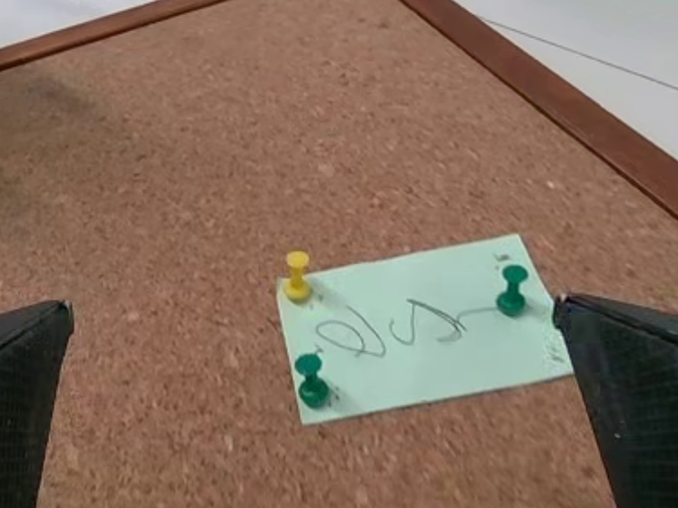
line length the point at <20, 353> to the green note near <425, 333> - 14 cm
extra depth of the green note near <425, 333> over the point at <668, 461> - 13 cm
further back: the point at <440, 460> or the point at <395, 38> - the point at <395, 38>
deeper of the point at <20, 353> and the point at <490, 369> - the point at <490, 369>
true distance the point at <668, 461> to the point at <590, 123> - 21 cm
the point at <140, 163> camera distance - 26 cm
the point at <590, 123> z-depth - 27 cm
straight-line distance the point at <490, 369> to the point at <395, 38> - 17 cm
